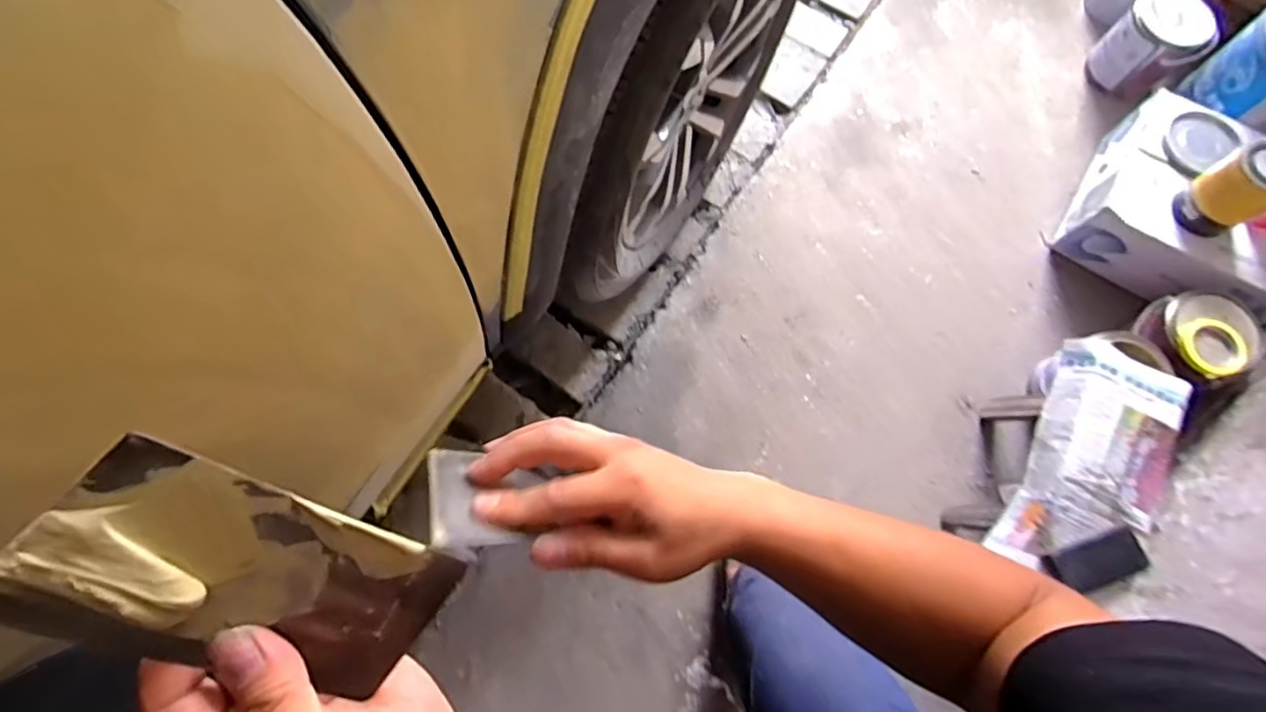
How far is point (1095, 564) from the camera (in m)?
0.860
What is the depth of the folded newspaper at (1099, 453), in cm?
95.0
